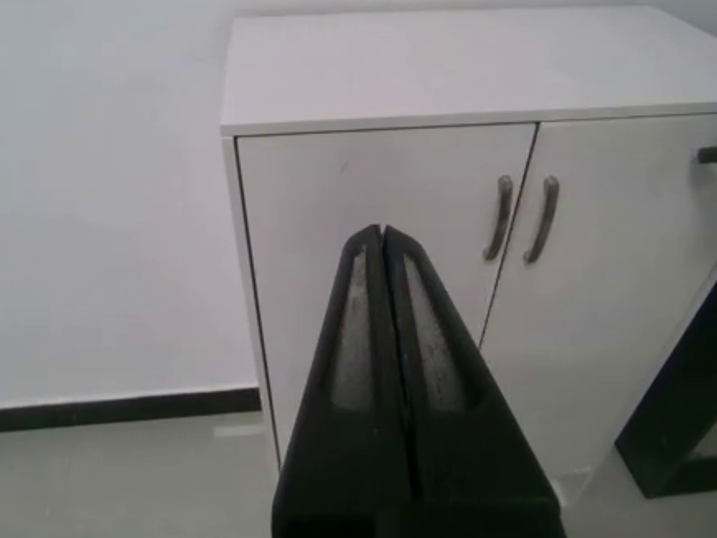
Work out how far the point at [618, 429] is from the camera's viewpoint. 81.0 cm
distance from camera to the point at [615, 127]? 47.0 cm
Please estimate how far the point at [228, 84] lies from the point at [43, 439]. 92.1 cm
